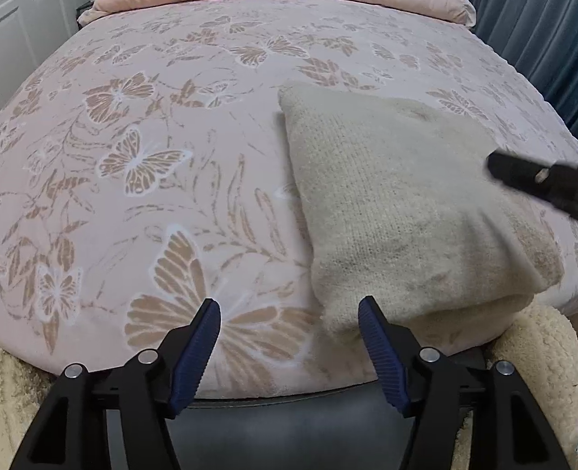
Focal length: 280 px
The camera is separated from the knit at (x=400, y=215) by 0.168 meters.
Measured from the camera, the bed at (x=181, y=126) is 0.299 meters away.
Depth-wise, of the surface at (x=219, y=19) and the surface at (x=436, y=443), the nearer is the surface at (x=436, y=443).
